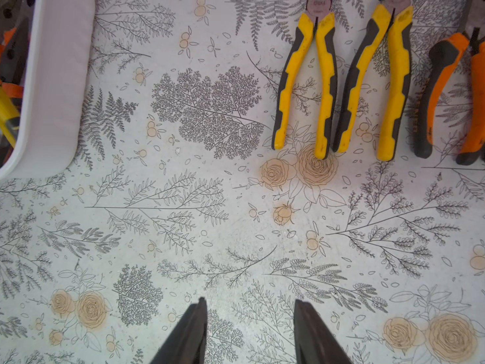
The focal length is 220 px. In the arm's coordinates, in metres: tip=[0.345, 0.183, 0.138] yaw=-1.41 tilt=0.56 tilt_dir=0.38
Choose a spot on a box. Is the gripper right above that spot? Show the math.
Box: at (53, 85)
Where the gripper would land: (266, 257)
Offset right in the image ≈ -0.205 m
Offset up in the image ≈ 0.155 m
Image right, in the arm's axes = (cos(yaw), sin(yaw)) = (cos(-1.41), sin(-1.41)) = (0.160, -0.987)
Image up, in the arm's axes = (-sin(yaw), cos(yaw)) = (0.987, 0.160)
Move = offset right × image right + offset up × image up = -0.205 × (0.160, -0.987) + 0.155 × (0.987, 0.160) = (0.120, 0.227) m
Goal = tip + move = (0.345, 0.183) + (0.120, 0.227) = (0.465, 0.410) m
Distance to move = √(0.120² + 0.227²) = 0.257 m
Lined up (within 0.02 m)? 0.257 ≥ 0.02, so no
